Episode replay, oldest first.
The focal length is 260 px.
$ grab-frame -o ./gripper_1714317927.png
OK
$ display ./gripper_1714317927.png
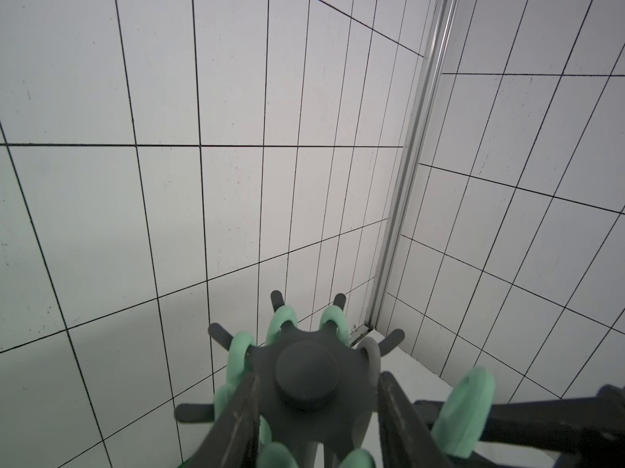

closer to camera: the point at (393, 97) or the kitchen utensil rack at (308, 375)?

kitchen utensil rack at (308, 375)

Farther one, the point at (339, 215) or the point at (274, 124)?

point at (339, 215)

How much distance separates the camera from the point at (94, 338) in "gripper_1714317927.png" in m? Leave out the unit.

0.279

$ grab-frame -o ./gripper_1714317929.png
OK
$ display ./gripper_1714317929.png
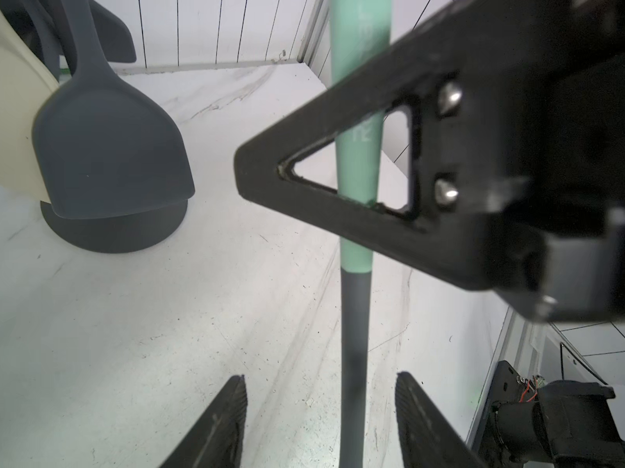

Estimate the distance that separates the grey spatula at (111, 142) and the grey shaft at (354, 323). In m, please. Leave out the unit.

0.207

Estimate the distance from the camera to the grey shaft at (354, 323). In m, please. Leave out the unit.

0.096

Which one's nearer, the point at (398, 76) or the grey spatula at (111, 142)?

point at (398, 76)

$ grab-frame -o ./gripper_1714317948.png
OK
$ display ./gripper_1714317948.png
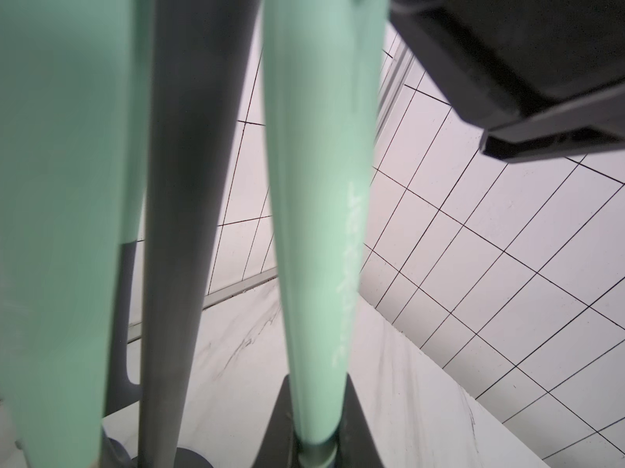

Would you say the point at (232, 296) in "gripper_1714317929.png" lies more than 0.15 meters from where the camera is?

Yep.

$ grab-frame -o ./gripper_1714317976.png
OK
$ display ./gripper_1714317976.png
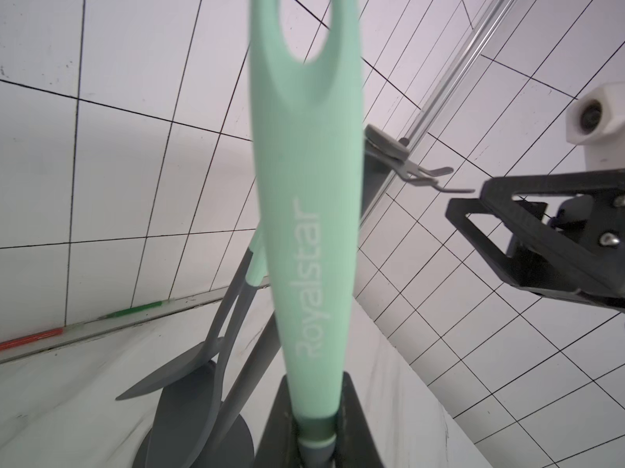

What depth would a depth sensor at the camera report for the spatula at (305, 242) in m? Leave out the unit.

0.047

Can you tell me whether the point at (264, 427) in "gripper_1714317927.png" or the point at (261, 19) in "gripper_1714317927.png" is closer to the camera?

point at (264, 427) in "gripper_1714317927.png"

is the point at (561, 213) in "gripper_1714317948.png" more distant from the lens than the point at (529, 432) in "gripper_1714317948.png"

Nope.

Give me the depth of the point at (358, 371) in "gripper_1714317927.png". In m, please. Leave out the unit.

0.105

